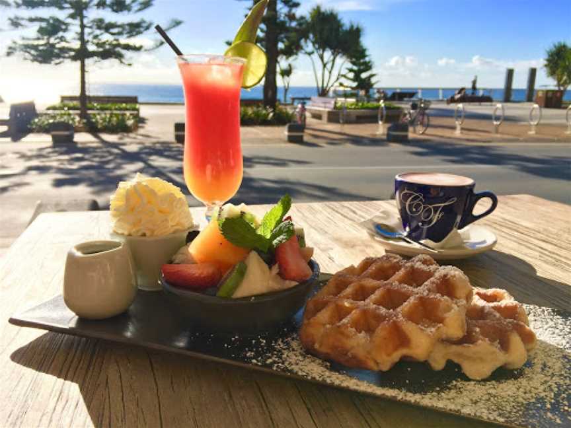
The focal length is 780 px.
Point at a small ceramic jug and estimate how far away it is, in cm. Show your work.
Pixel: (99, 279)
Edges: (90, 318), (108, 240)
Apparent size = √((108 - 90)² + (318 - 240)²) = 80 px
Actual size ≈ 6.1 cm
Depth = focal length × actual size / apparent size = 780 × 6.1 / 80 = 59.5 cm
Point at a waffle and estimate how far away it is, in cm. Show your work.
Pixel: (386, 312)
Edges: (299, 333), (471, 292)
Apparent size = √((471 - 299)² + (333 - 292)²) = 177 px
Actual size ≈ 13.3 cm
Depth = focal length × actual size / apparent size = 780 × 13.3 / 177 = 58.6 cm
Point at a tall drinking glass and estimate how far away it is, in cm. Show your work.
Pixel: (211, 126)
Edges: (209, 218), (210, 55)
Apparent size = √((210 - 209)² + (218 - 55)²) = 163 px
Actual size ≈ 19.4 cm
Depth = focal length × actual size / apparent size = 780 × 19.4 / 163 = 92.8 cm
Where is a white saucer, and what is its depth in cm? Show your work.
Pixel: (461, 251)
Edges: (359, 224), (494, 244)
Apparent size = √((494 - 359)² + (244 - 224)²) = 136 px
Actual size ≈ 13.7 cm
Depth = focal length × actual size / apparent size = 780 × 13.7 / 136 = 78.6 cm
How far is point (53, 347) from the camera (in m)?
0.584
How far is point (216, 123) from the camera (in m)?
0.923
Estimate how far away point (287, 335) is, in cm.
57.9
